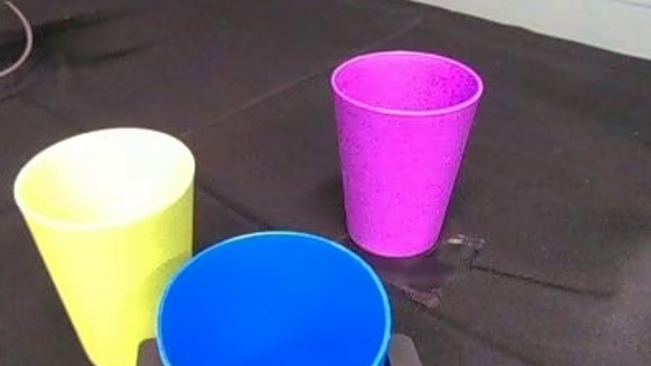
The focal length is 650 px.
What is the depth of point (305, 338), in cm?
19.3
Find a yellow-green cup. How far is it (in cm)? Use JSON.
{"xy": [103, 198], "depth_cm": 26.3}
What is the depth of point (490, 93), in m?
0.44
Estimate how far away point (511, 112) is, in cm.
41.5
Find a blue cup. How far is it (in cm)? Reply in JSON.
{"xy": [274, 319], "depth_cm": 19.2}
